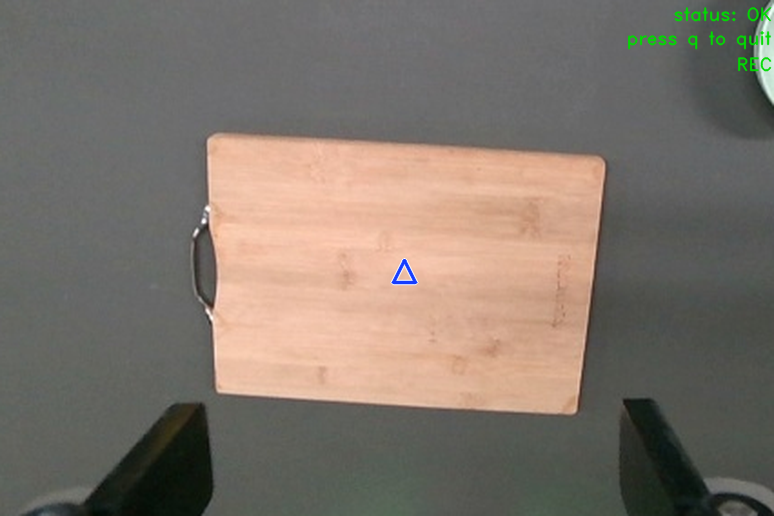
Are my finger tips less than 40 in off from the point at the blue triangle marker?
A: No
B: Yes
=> B
